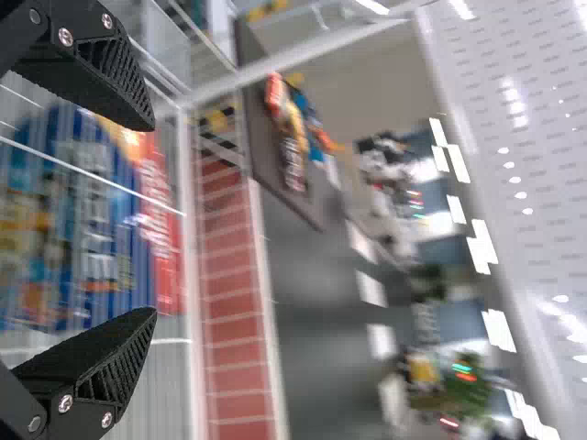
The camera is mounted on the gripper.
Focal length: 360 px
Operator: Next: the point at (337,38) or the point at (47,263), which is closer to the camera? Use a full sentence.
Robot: Of the point at (337,38) and the point at (47,263), the lower depth value goes to the point at (47,263).
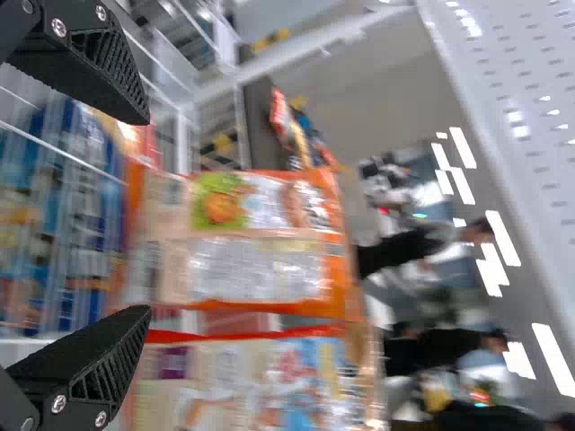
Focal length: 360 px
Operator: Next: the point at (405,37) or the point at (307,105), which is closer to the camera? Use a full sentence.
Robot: Of the point at (405,37) and the point at (307,105), the lower depth value goes to the point at (405,37).
